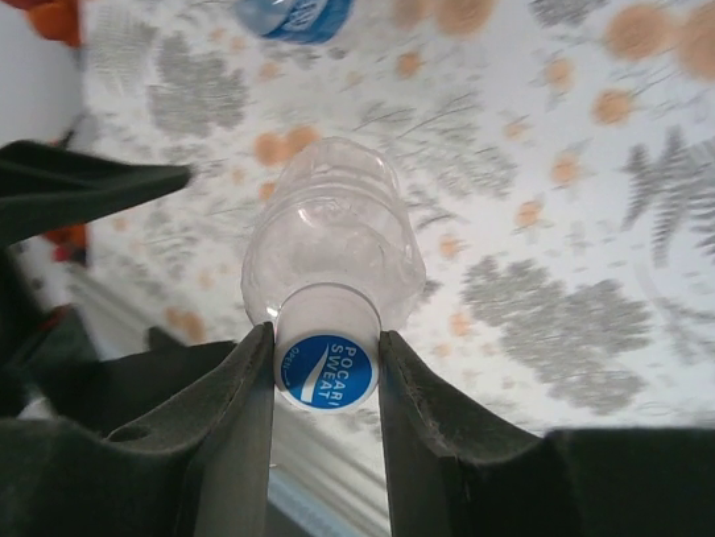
the surface at 133,323 vs the surface at 89,360, which is further away
Answer: surface at 133,323
What distance is the surface at 98,185 from the camera at, in inches? Number only.
Answer: 8.0
please estimate depth for the surface at 432,335
I need it in inches. Number only.
Answer: 15.9
please estimate depth for the surface at 632,313
I need it in inches. Number only.
Answer: 12.5
Give the depth of the surface at 198,213 relative to the camera. I need it in inches. Number only.
Answer: 21.5
Estimate depth: the surface at 11,52. I need it in inches. Number only.
Answer: 23.9
In the actual world, the surface at 133,323 is how far from the surface at 98,185, in inches? Number only.
Answer: 20.6
